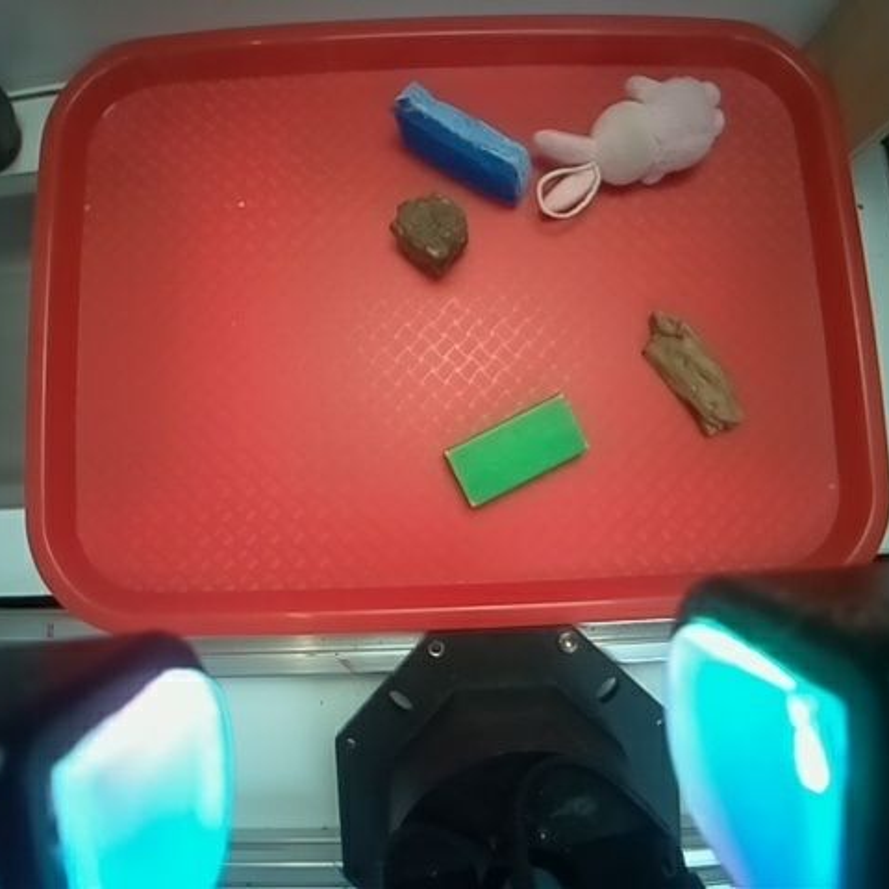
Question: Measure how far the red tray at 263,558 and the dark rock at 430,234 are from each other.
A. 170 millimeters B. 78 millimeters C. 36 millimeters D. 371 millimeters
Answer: A. 170 millimeters

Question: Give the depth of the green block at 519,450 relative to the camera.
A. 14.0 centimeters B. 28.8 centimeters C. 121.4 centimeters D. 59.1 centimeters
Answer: B. 28.8 centimeters

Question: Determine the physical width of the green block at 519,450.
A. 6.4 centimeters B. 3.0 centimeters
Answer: B. 3.0 centimeters

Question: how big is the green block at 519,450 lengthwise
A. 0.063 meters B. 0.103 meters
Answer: A. 0.063 meters

